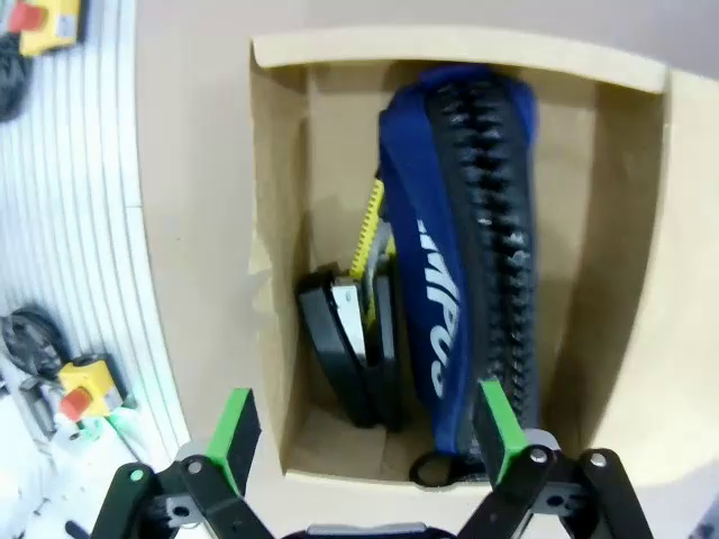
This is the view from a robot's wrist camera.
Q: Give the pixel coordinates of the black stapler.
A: 345,352
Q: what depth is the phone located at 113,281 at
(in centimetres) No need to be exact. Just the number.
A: no phone in this image
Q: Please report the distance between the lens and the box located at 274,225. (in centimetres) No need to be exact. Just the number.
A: 20
